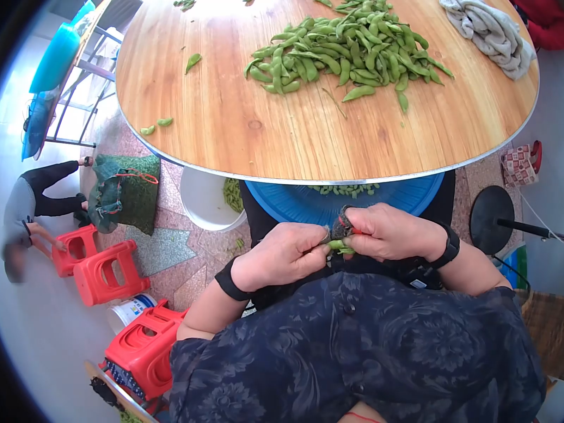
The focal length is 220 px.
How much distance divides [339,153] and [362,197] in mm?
273

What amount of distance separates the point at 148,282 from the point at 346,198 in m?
1.55

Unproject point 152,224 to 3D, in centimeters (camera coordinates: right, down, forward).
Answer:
(-87.6, 8.1, 126.8)

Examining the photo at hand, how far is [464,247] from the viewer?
0.21 meters

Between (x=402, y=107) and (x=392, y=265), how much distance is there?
0.22 meters

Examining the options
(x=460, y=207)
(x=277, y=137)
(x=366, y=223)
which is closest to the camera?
(x=366, y=223)

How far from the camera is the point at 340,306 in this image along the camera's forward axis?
0.20 m

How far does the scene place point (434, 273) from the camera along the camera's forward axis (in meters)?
0.24

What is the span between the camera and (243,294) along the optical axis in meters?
0.27

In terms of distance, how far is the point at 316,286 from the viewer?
0.777 feet

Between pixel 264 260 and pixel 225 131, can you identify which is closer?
pixel 264 260

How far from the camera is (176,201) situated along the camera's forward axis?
120.6 centimetres

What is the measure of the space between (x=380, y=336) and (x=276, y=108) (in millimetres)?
287

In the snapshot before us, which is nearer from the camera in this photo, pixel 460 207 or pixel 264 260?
pixel 264 260

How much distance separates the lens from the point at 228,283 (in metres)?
0.27

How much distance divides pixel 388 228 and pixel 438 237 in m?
0.07

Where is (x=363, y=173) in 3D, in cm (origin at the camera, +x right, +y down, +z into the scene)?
(9.5, -4.5, 24.1)

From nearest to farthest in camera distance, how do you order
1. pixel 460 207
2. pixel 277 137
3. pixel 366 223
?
pixel 366 223
pixel 277 137
pixel 460 207

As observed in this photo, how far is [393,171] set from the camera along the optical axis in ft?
0.76

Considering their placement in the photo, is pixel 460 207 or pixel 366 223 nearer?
pixel 366 223

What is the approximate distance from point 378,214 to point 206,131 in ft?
0.84

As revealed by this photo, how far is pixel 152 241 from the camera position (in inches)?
50.54

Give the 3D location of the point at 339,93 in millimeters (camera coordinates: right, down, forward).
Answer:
(69, -151, 238)
